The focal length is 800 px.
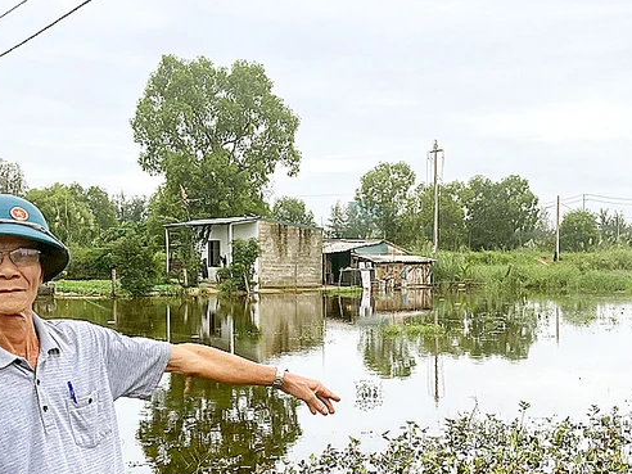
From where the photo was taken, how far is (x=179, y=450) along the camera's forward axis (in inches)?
321

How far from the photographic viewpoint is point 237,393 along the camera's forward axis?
1161 centimetres

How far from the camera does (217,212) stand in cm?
4615

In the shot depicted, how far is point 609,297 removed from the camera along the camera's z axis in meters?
33.4

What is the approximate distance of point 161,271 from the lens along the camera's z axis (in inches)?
1339

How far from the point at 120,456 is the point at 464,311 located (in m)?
24.1

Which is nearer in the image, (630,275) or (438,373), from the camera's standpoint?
(438,373)

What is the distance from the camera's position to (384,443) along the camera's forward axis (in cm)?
813

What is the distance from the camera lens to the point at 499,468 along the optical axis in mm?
6849

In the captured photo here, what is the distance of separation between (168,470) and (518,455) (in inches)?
129

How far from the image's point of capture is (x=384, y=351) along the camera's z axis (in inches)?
621

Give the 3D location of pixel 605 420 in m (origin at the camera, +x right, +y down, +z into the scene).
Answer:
(3.34, 2.12, 8.88)

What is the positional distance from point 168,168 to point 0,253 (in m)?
44.9

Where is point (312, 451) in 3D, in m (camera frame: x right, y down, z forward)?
(-0.03, 2.17, 7.92)

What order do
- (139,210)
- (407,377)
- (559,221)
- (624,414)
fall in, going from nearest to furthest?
(624,414), (407,377), (559,221), (139,210)

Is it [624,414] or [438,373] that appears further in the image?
[438,373]

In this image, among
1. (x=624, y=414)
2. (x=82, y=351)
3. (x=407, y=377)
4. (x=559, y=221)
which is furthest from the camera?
(x=559, y=221)

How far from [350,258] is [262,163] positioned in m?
9.62

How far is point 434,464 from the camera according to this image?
23.3ft

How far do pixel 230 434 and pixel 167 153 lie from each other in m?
39.8

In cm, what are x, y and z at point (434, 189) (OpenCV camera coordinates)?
(752, -293, 5003)

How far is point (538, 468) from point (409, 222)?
50098 mm

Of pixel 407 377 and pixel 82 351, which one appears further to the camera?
pixel 407 377
